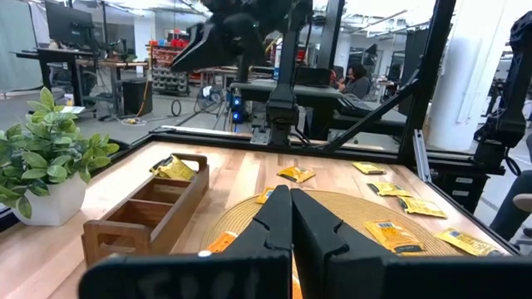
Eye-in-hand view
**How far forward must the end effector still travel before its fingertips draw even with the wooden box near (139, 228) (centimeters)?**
15.4 centimeters forward.

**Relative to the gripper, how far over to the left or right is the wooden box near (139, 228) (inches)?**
About 6.1 inches to the left, I think.

